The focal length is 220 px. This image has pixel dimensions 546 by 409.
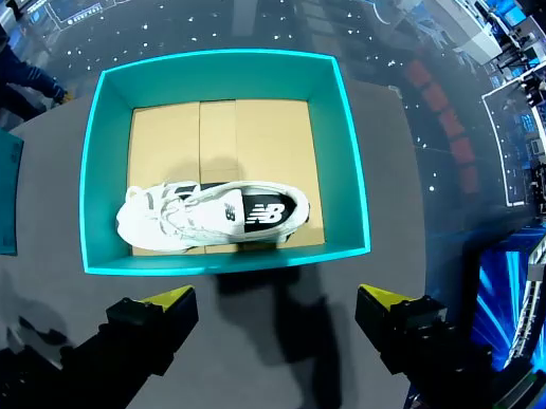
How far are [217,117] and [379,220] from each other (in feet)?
1.240

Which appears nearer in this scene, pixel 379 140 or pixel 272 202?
pixel 272 202

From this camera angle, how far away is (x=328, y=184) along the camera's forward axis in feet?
1.197

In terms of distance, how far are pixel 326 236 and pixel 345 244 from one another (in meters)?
0.073

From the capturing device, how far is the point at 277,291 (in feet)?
1.235

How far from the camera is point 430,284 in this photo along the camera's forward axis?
1.194 meters

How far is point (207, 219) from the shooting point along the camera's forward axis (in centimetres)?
27.2

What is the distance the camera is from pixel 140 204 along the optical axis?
0.277 metres

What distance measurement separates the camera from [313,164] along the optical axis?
1.343ft

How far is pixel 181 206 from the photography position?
0.901 ft

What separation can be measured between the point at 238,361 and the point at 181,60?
20.58 inches

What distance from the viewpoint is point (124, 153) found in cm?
33.6

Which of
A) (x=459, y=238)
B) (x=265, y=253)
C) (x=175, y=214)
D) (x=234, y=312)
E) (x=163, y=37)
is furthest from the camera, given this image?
(x=459, y=238)

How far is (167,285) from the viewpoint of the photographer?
0.345 m

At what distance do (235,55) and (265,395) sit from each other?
62.3cm

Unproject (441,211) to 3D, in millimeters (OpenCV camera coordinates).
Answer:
(1168, 44, 1237)

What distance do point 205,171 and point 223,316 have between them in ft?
0.842

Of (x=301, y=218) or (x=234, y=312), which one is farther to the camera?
(x=234, y=312)

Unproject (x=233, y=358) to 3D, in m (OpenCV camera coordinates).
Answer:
(-0.076, 0.291, 0.347)

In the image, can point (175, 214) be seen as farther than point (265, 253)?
No

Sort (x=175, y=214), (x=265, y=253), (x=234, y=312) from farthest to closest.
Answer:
(x=234, y=312) → (x=265, y=253) → (x=175, y=214)

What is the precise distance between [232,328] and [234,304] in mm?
47

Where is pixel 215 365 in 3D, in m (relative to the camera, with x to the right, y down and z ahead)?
(-0.112, 0.307, 0.339)
